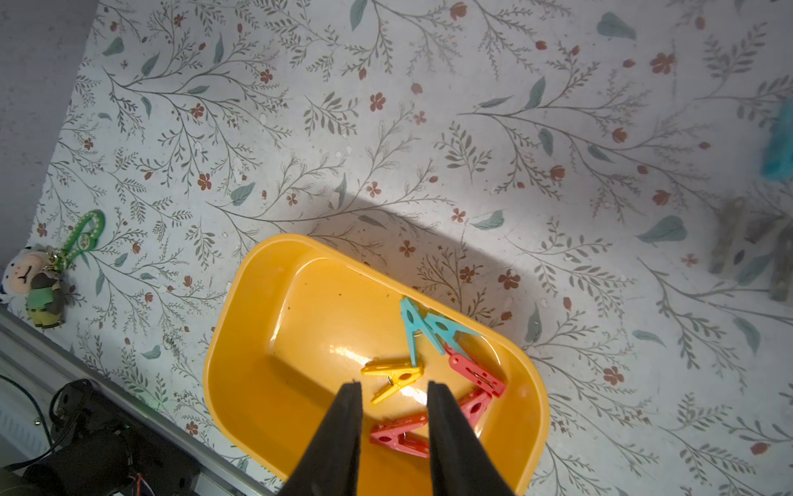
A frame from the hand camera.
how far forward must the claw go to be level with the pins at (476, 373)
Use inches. 3.9 inches
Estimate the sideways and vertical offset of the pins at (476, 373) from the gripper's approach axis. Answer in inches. right: 2.7 inches; down: 4.2 inches
